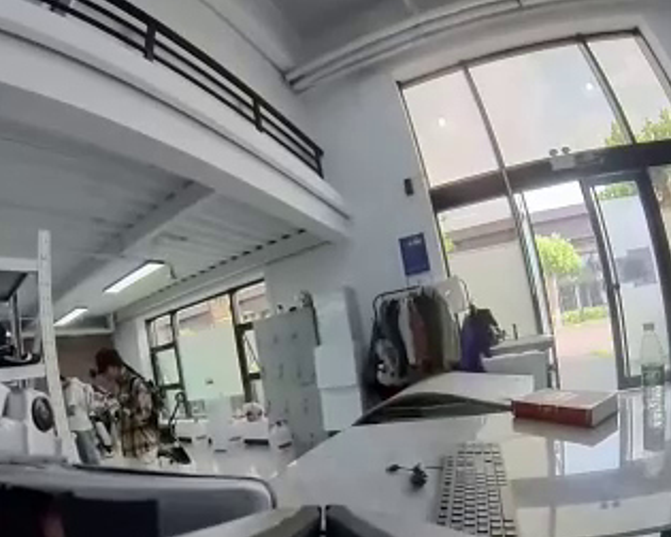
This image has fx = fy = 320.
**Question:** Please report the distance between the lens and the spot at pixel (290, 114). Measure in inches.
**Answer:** It's 161.8 in away.

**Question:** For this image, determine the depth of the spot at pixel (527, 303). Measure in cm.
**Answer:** It's 336.4 cm away.

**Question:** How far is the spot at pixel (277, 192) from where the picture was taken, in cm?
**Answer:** Maybe 267.8 cm.

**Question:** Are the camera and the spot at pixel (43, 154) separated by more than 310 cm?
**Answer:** no

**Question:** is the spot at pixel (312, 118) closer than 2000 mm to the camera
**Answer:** no

